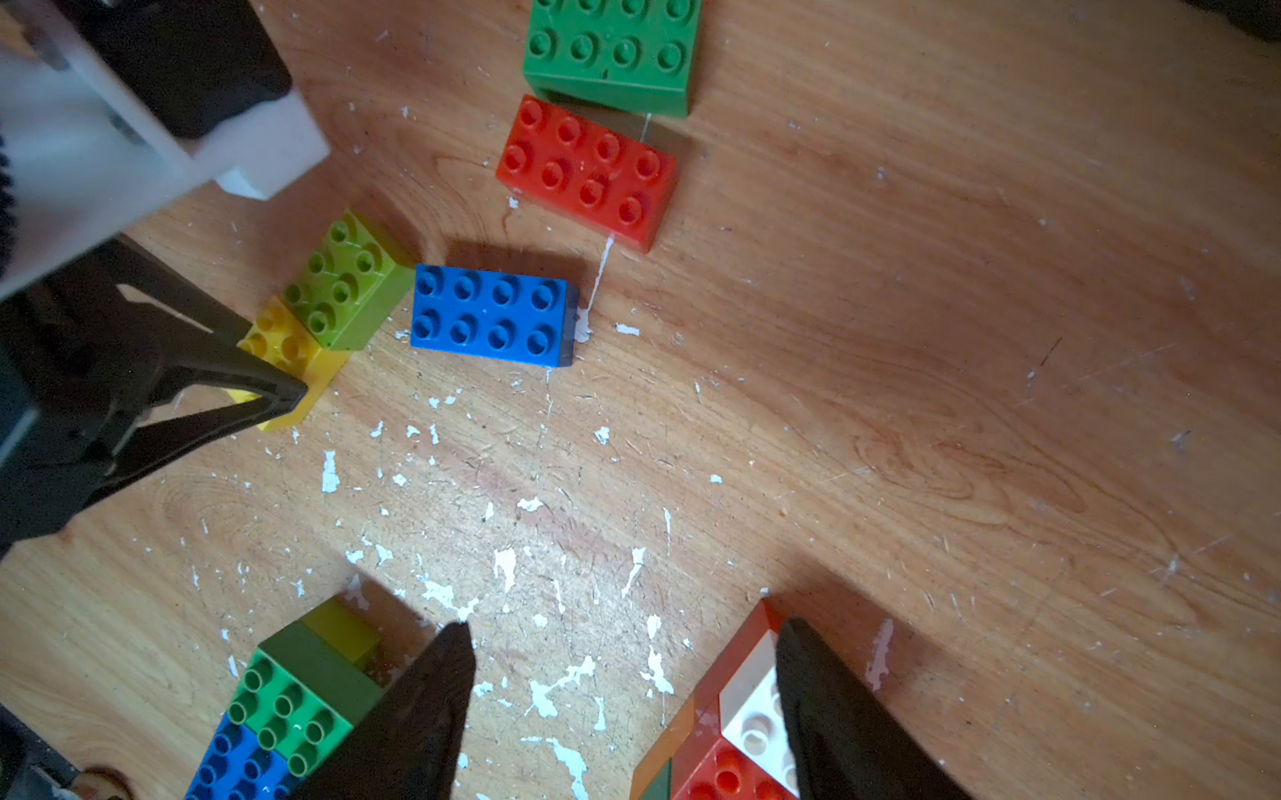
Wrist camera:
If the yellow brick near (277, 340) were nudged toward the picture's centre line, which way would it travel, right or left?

right

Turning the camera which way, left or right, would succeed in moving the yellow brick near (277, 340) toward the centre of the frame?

left

